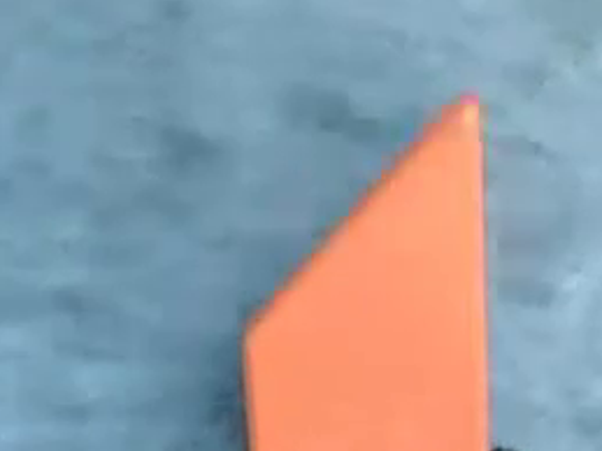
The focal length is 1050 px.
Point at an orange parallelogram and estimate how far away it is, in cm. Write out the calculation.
Position in the image: (366, 356)
Endpoints: (250, 425), (487, 421)
Size in pixels = sqrt((487 - 250)^2 + (425 - 421)^2) = 237 px
Actual size ≈ 2.6 cm
Distance = focal length * actual size / size in pixels = 1050 * 2.6 / 237 = 11.5 cm
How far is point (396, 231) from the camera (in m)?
0.11
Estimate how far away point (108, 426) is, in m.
0.13
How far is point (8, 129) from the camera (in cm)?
12.0
